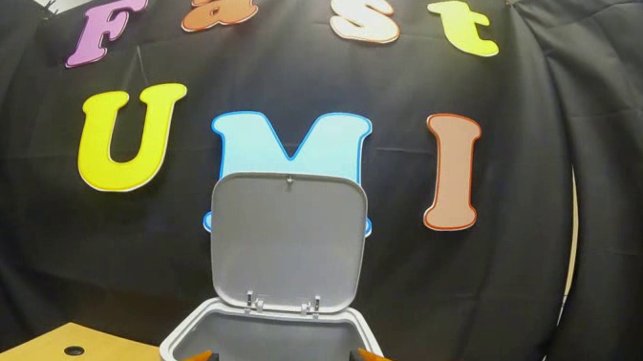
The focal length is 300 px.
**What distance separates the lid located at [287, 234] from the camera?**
I'd say 0.37 m.

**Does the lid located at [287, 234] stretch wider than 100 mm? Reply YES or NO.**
YES

